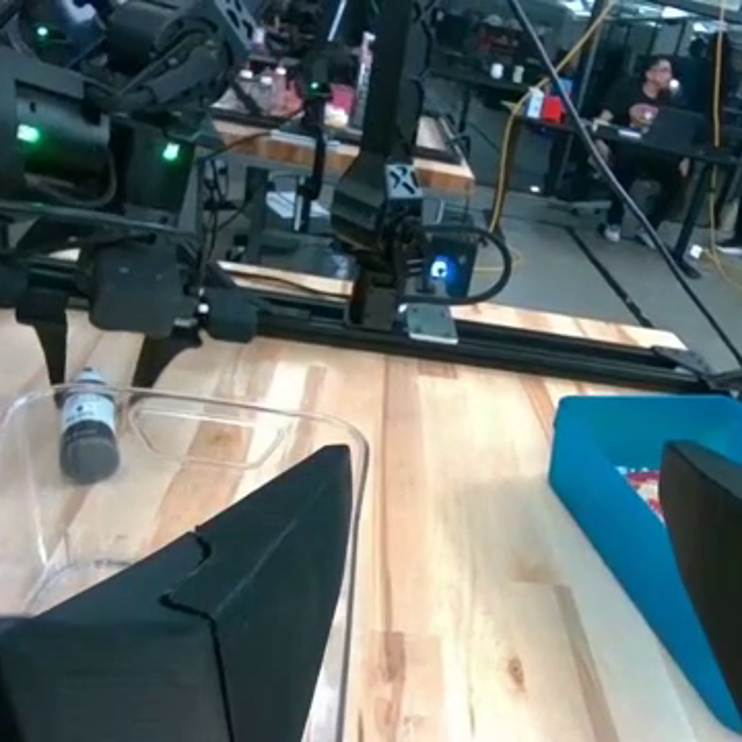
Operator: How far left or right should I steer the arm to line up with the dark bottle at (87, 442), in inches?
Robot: 9.6 to the left
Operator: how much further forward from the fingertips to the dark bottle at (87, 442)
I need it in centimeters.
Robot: 27.3
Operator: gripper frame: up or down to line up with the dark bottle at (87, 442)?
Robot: down
